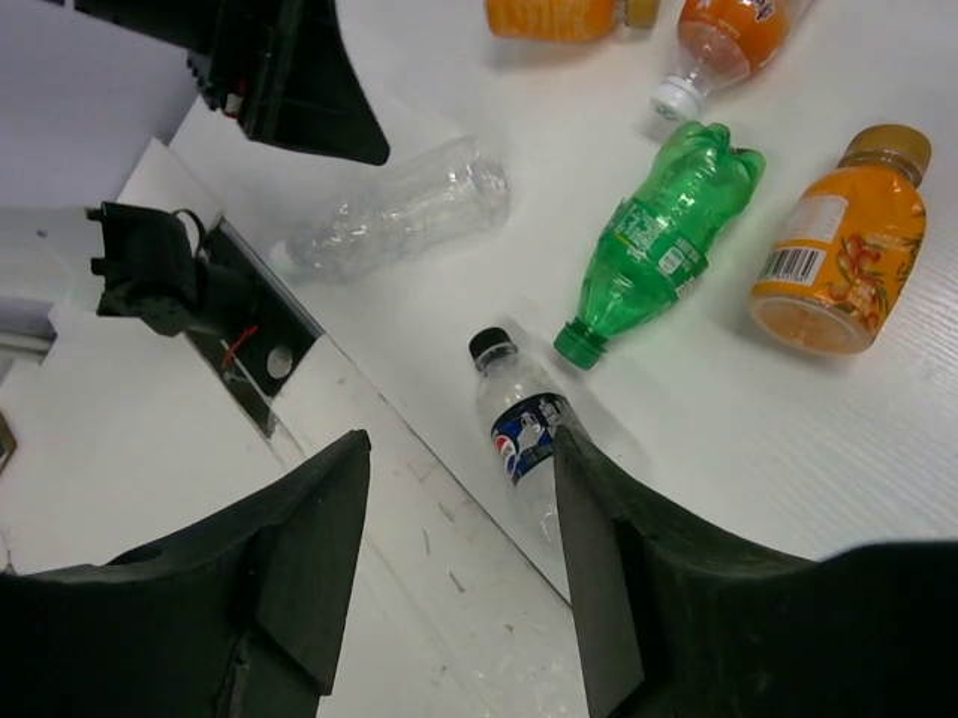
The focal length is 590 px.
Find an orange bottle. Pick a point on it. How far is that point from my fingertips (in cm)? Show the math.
Where the fingertips would meet: at (461, 440), depth: about 14.9 cm
Orange bottle: at (563, 21), depth: about 40.3 cm
Ahead = object depth - fingertip depth = 40.3 - 14.9 = 25.4 cm
Right of the fingertips: about 6.1 cm
Down from the fingertips: about -25.4 cm
Total distance = sqrt(ahead^2 + right^2 + down^2) = sqrt(25.4^2 + 6.1^2 + (-25.4)^2) = 36.4 cm
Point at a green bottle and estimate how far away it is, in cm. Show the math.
Position in the image: (656, 240)
Edge pixels: (579, 365), (729, 133)
Size in pixels = sqrt((729 - 579)^2 + (365 - 133)^2) = 276 px
Actual size: about 15.7 cm
Distance from the camera = focal length * actual size / size in pixels = 590 * 15.7 / 276 = 33.6 cm
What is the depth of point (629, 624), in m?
0.078
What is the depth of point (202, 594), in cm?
6.3
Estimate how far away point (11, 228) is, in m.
0.393
